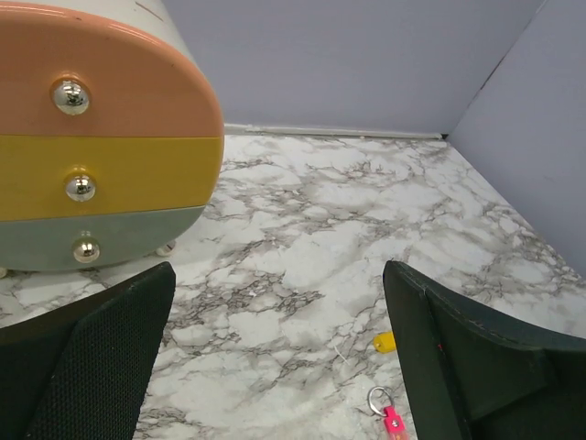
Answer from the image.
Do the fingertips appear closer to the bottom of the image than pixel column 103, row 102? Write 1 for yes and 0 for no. 1.
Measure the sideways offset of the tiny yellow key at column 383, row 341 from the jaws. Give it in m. 0.112 m right.
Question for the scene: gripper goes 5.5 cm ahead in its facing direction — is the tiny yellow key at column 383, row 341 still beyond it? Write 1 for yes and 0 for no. 1
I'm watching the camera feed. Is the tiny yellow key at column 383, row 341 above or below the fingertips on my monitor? Below.
